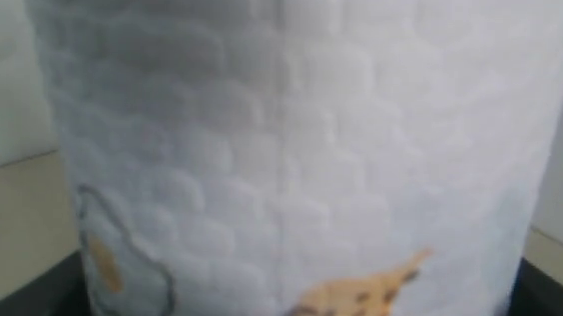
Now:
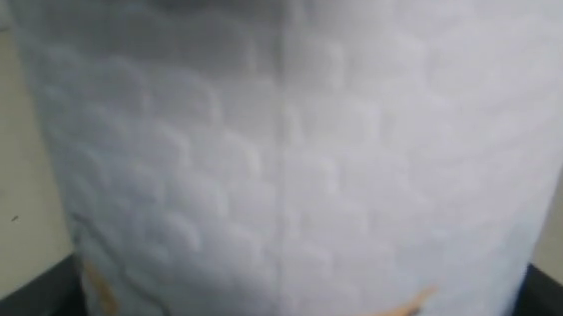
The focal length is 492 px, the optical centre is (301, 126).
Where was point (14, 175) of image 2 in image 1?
out of view
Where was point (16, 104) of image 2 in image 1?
[50, 245]
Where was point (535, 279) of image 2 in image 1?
on the gripper
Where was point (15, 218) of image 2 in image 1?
out of view
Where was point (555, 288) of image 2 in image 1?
on the gripper
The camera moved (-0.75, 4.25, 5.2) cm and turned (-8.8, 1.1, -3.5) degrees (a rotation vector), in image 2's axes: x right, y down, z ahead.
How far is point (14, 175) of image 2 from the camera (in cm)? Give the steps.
In image 1: out of view, so can't triangulate
Estimated depth ≈ 34.6 cm
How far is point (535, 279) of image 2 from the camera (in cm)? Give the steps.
In image 1: it moves with the camera, so can't triangulate
Estimated depth ≈ 8.0 cm
